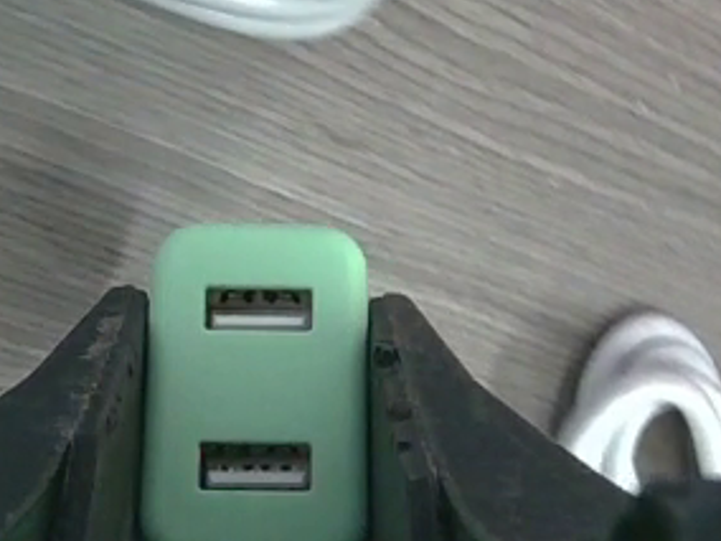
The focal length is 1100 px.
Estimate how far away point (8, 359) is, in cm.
19.2
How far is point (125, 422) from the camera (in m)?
0.12
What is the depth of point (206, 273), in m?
0.13
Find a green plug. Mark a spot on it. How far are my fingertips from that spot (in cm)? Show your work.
Where the fingertips would meet: pixel (247, 327), depth ≈ 14.9 cm
Green plug: pixel (255, 486), depth ≈ 12.1 cm
Ahead = object depth − fingertip depth = 12.1 − 14.9 = -2.8 cm
Right of the fingertips ≈ 0.1 cm
Down from the fingertips ≈ 1.4 cm
Straight-line distance = √(ahead² + right² + down²) = √((-2.8)² + 0.1² + 1.4²) = 3.1 cm
